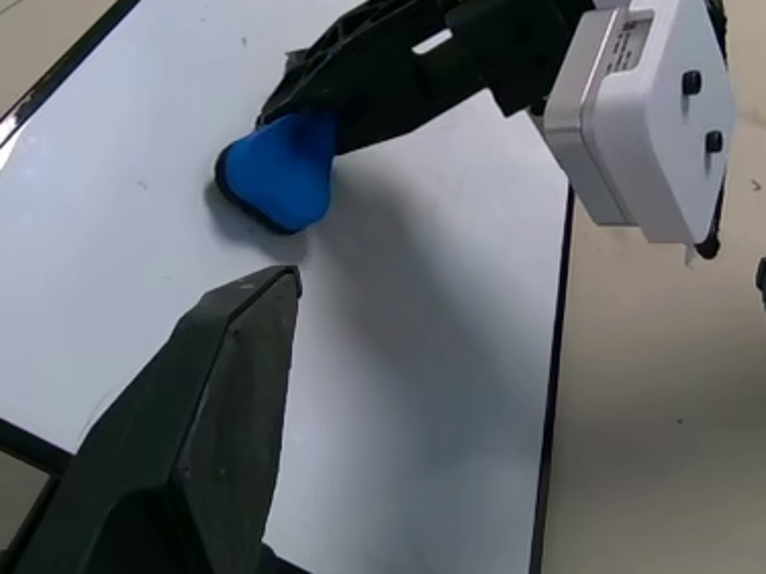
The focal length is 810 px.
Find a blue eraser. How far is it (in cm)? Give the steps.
Location: (272, 172)
Edge pixels: (215, 172), (329, 172)
Size in the image = 329 - 215 = 114 px
Physical size ≈ 3.4 cm
Distance = focal length × physical size / size in the image = 810 × 3.4 / 114 = 24.2 cm
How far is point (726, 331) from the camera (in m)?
0.334
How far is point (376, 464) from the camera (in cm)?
23.3
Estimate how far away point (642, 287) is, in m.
0.351
